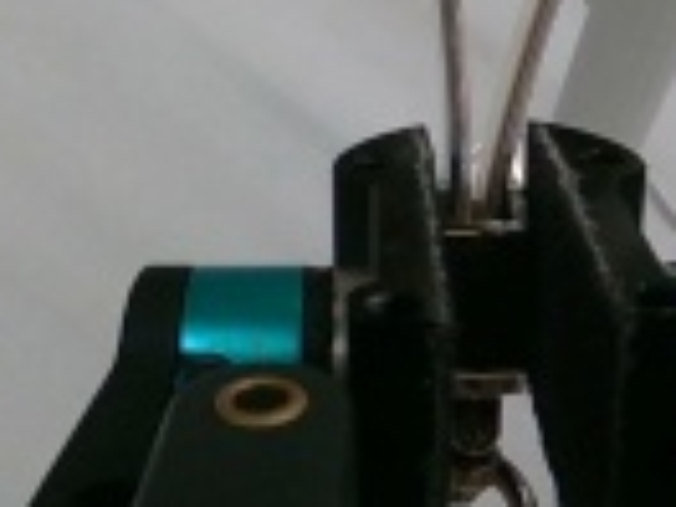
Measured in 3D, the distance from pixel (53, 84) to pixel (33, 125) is 0.6 inches.
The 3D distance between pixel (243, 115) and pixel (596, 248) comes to 8.2 inches.
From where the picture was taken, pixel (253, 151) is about 11.1 inches away.
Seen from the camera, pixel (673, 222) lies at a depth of 11.1 inches.
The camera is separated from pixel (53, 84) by 11.4 inches.
